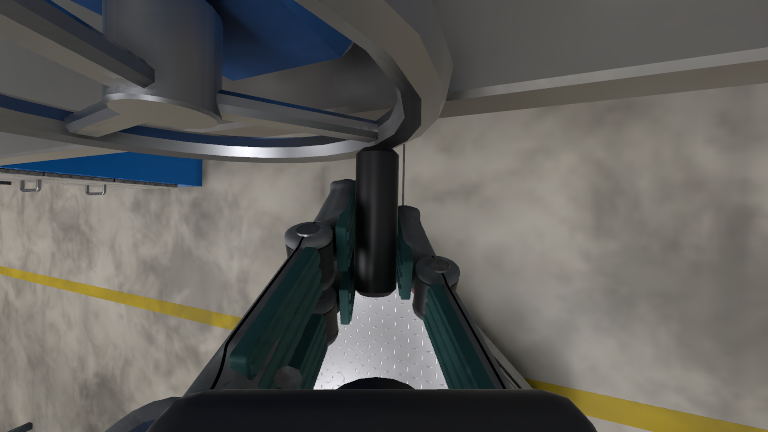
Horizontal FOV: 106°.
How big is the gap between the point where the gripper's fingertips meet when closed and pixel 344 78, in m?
0.092

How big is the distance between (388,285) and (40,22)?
108 millimetres

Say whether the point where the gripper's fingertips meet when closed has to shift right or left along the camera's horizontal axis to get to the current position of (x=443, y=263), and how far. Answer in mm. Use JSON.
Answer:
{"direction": "right", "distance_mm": 24}

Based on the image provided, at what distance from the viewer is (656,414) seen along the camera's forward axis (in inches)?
30.65

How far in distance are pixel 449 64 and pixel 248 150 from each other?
12.5 cm

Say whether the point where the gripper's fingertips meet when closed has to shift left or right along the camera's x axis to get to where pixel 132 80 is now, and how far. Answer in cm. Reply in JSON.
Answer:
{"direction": "left", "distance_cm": 5.6}

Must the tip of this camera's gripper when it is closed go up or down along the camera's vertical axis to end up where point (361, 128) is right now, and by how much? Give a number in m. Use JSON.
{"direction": "up", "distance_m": 0.044}

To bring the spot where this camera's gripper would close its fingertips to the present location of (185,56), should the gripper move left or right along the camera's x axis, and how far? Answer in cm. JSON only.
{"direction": "left", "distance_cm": 4.9}

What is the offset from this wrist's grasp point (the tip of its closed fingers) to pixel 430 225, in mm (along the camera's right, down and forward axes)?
(167, 23, 883)

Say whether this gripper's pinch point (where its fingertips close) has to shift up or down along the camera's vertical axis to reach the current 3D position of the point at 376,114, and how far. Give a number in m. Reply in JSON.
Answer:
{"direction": "up", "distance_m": 0.067}

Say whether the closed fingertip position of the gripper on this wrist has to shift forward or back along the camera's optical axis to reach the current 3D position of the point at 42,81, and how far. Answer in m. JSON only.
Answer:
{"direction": "forward", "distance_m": 0.164}

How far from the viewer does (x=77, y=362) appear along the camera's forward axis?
193.9 cm

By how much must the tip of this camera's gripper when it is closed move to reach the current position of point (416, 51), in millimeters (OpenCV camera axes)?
(9, -39, -83)

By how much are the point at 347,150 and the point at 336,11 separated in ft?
0.326

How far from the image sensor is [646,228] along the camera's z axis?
30.93 inches

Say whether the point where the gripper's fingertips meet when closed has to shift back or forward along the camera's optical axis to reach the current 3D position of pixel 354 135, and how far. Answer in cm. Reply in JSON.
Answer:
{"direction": "back", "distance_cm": 2.0}

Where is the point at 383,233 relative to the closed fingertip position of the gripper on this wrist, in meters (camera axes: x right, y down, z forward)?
(0.004, -0.004, -0.019)

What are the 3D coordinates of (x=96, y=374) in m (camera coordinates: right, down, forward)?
(-1.831, 1.010, 1.847)

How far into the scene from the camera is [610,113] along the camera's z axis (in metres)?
0.816

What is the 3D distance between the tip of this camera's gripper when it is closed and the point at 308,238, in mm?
50
